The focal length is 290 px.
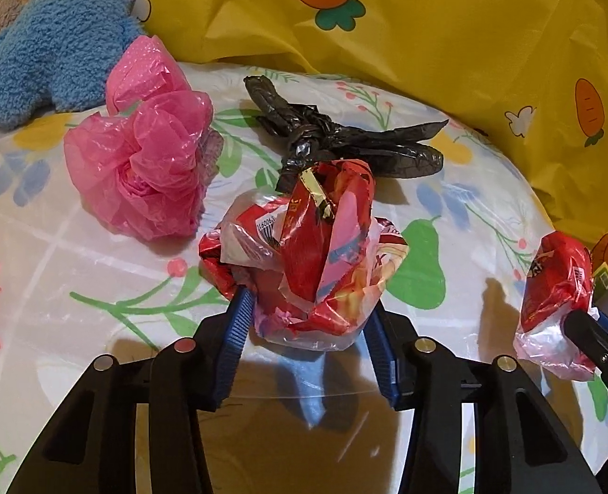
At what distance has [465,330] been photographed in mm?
162

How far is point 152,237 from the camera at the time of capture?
129mm

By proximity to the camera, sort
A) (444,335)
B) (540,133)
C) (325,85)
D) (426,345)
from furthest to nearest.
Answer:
(540,133) > (325,85) > (444,335) > (426,345)

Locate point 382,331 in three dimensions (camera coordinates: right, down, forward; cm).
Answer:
(2.5, 2.8, 8.8)

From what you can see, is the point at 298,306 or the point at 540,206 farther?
the point at 540,206

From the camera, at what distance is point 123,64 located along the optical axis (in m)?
0.068

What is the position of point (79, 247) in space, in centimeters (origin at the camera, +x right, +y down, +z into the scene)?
(-12.4, 0.3, 12.3)

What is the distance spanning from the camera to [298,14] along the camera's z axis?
0.277m

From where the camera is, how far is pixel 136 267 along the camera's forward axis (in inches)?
5.11

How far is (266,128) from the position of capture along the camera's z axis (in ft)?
0.713

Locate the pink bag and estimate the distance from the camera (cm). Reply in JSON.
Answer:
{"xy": [144, 167], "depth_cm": 8.4}

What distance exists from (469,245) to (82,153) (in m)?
0.280

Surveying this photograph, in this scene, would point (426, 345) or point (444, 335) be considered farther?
point (444, 335)

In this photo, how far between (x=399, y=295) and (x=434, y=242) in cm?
6.7

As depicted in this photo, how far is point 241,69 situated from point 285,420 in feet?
1.084

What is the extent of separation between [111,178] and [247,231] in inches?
2.93

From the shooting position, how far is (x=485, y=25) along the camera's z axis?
20.9 cm

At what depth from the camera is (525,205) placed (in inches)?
11.24
